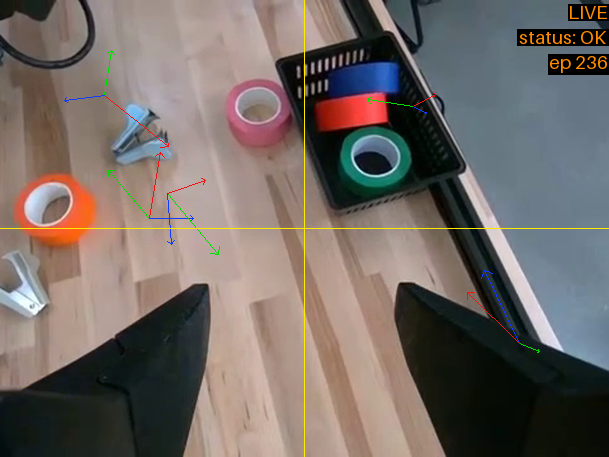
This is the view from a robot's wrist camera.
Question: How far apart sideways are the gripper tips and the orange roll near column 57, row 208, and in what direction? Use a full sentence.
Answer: The lateral move that lines the hand up with the orange roll near column 57, row 208 is 209 mm to the left.

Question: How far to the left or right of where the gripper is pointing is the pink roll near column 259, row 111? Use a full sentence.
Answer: The left/right displacement of the pink roll near column 259, row 111 relative to the tool tip is 21 mm to the left.

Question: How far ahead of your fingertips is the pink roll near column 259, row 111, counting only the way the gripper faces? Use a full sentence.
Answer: The approach depth from the fingertips to the pink roll near column 259, row 111 is about 331 mm.

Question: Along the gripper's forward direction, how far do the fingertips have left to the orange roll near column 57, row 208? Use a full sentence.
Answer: The forward distance from the fingertips along the tool axis to the orange roll near column 57, row 208 is 267 mm.

